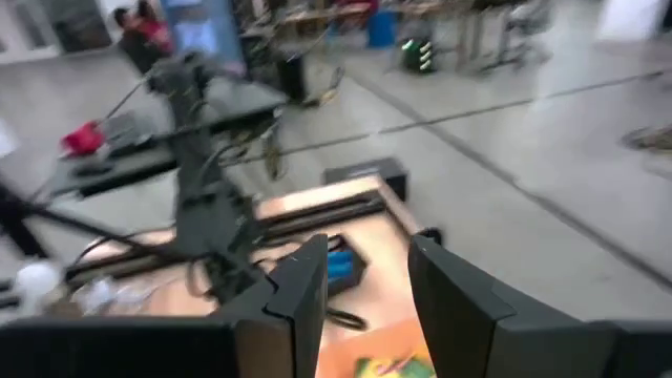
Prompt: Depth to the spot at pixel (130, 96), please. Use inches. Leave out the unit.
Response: 180.4

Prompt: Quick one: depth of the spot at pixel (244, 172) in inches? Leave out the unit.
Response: 117.3

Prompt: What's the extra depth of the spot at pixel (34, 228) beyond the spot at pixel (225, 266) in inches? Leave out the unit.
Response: 10.8

